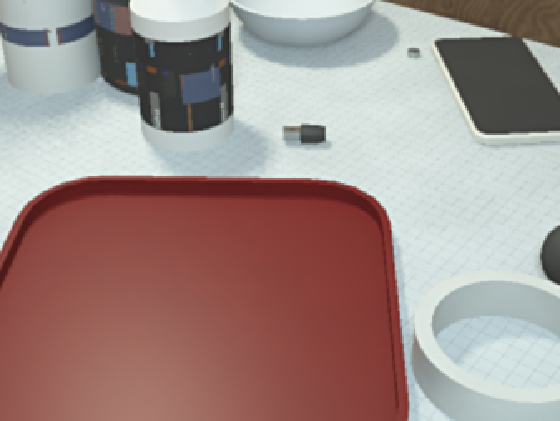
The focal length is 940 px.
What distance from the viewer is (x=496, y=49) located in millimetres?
757

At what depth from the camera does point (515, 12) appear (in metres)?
0.97

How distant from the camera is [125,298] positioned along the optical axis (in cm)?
51.7

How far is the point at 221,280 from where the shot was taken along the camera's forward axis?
1.736ft

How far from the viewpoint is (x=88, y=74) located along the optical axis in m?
0.73

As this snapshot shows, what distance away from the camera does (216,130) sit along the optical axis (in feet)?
2.12

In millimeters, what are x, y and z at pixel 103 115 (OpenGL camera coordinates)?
(-130, 70, -690)

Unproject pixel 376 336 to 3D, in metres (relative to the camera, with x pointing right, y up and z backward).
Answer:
(0.049, -0.065, -0.491)

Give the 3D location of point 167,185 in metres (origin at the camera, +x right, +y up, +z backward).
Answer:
(-0.072, 0.016, -0.597)

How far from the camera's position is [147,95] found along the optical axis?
0.63 m

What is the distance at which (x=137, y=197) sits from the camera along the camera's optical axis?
23.50 inches

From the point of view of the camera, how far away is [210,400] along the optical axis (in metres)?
0.46
